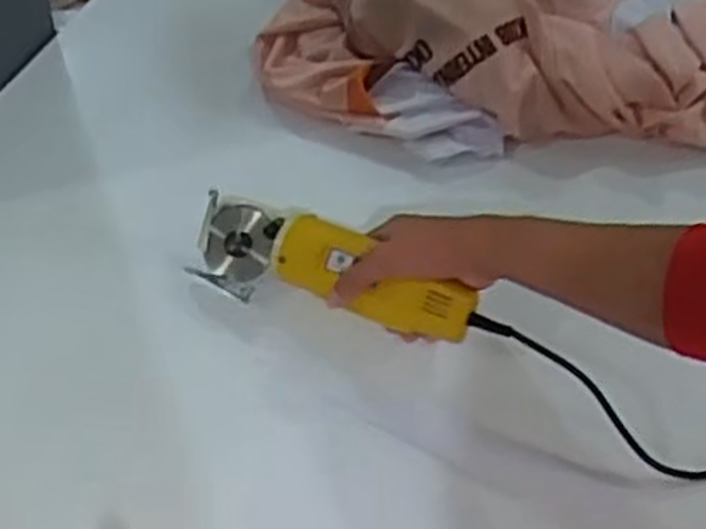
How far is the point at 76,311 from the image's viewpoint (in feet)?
2.711

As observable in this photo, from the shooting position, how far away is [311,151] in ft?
2.954

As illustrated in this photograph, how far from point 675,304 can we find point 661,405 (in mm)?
265

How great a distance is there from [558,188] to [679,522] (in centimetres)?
33.7

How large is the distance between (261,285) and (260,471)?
0.504 feet

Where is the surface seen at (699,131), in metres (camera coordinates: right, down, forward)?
(0.327, -0.126, 0.903)

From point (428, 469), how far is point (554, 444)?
101 millimetres

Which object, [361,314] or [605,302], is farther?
[361,314]

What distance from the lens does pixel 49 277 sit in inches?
32.88

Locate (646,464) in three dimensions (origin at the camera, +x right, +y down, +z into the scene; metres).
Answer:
(0.224, 0.152, 0.724)

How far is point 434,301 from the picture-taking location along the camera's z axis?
74.3 cm

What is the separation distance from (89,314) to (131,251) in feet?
0.223

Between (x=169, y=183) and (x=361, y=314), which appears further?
(x=169, y=183)

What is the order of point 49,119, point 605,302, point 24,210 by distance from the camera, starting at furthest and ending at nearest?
point 49,119 → point 24,210 → point 605,302

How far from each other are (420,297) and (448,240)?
2.22 inches

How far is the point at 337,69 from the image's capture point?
0.924 meters

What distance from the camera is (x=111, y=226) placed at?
84.9 cm

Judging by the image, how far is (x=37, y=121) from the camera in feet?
3.100

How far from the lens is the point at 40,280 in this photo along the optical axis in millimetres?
836

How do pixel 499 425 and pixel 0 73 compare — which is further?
pixel 0 73

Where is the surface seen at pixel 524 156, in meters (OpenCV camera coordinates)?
(0.161, -0.103, 0.899)

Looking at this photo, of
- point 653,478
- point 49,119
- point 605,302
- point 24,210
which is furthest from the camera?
point 49,119

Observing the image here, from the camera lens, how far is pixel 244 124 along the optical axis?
89.7cm
